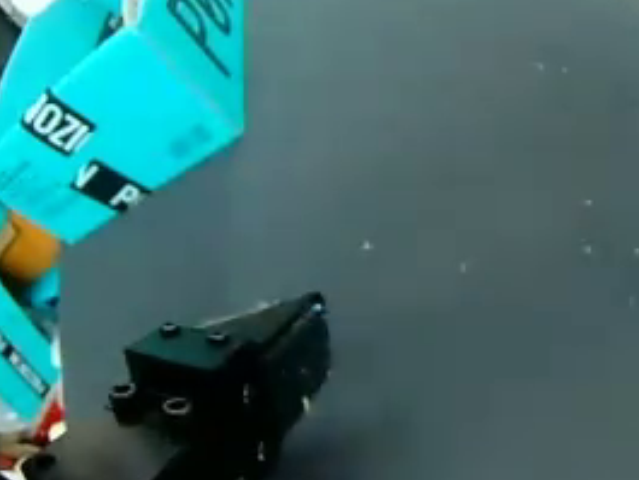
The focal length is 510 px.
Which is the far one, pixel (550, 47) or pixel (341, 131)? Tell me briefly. I think pixel (341, 131).
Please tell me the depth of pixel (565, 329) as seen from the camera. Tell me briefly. Its depth is about 26.9 cm.
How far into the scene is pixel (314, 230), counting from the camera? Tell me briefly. Roughly 39.1 cm.
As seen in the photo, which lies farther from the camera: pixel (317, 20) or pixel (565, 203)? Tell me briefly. Pixel (317, 20) is the farther one.
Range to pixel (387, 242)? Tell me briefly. About 35.3 cm.
